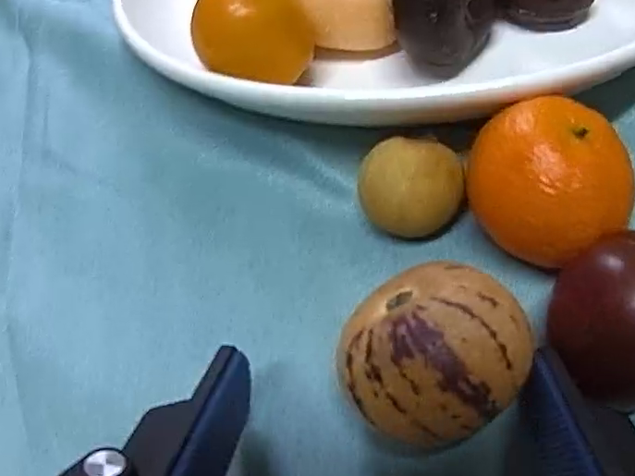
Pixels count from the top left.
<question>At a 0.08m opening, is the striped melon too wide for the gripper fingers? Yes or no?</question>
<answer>No.</answer>
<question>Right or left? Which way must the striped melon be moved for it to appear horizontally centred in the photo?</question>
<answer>Left.</answer>
